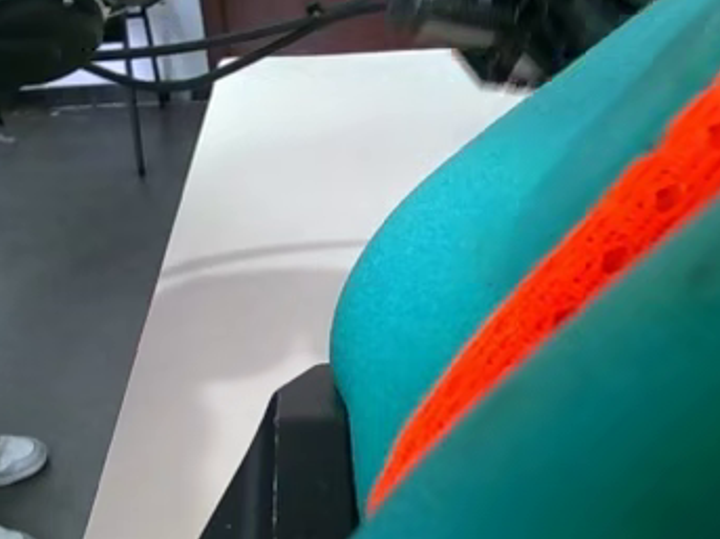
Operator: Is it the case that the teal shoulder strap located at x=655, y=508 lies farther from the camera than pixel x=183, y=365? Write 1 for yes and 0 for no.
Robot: 0
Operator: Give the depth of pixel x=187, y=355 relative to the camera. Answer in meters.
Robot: Approx. 0.387 m.
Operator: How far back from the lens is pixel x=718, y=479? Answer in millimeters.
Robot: Approx. 51 mm.
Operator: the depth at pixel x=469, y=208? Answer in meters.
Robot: Approx. 0.077 m.
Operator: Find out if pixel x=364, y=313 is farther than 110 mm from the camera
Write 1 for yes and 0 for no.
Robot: 0
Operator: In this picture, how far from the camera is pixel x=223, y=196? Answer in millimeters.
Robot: Approx. 521 mm.
